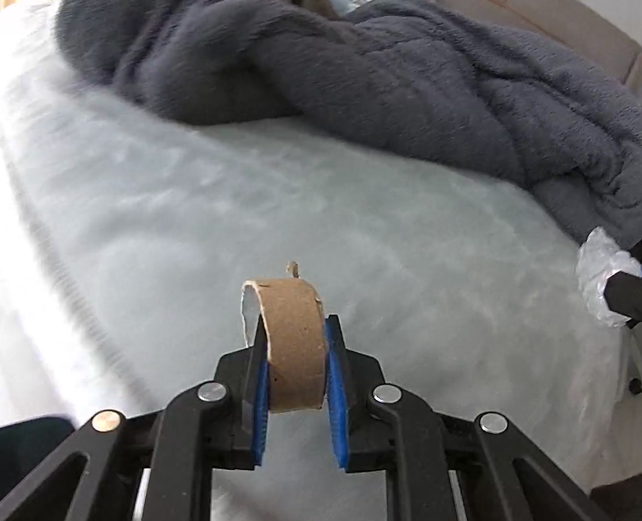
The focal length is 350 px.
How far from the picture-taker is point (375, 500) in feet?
0.40

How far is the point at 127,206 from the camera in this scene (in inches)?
7.40

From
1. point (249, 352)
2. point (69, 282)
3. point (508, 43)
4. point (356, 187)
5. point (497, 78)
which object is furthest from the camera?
point (497, 78)

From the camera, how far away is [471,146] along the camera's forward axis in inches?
14.65

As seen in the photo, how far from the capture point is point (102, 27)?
218mm

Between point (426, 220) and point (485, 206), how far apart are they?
105 mm

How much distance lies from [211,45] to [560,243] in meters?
0.41

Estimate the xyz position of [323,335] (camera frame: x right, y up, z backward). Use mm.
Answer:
(1, -22, -103)

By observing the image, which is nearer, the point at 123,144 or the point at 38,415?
the point at 38,415

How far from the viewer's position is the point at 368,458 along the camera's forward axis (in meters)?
0.07

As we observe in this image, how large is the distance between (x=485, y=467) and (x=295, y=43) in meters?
0.29

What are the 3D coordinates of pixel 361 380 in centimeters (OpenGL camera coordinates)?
(1.1, -3.2, -9.1)

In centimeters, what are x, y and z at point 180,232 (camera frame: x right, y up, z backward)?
(-7.9, 1.5, -18.7)

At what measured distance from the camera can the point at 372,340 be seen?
0.17 meters

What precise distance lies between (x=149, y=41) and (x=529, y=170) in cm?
47.3

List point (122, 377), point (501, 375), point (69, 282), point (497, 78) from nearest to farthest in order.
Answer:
1. point (122, 377)
2. point (69, 282)
3. point (501, 375)
4. point (497, 78)

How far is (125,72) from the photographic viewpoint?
0.25 meters

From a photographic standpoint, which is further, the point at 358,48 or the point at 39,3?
the point at 39,3

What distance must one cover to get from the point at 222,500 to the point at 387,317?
0.12 metres

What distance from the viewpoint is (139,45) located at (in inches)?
9.36

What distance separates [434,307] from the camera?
0.20 metres

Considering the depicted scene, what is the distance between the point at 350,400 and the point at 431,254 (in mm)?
184
